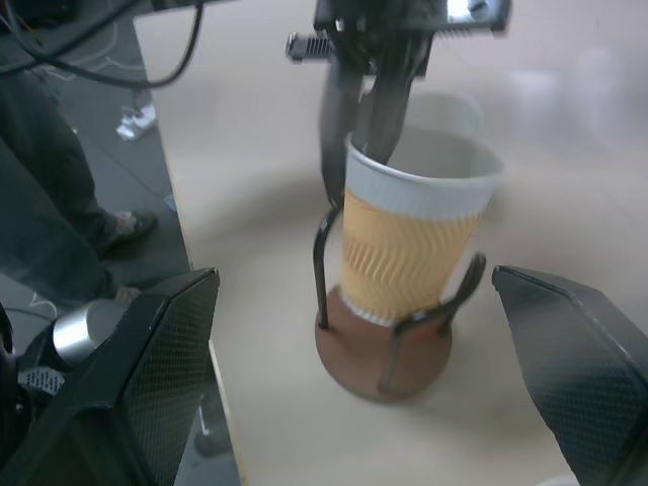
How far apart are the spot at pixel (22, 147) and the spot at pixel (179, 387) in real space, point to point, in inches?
About 40.8 in.

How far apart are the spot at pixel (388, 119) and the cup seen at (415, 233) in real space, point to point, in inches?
About 2.1 in.

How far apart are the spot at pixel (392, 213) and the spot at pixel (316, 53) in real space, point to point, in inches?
About 3.5 in.

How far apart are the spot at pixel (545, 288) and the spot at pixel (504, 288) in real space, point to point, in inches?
About 0.7 in.

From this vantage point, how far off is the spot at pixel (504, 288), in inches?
About 3.9 in.

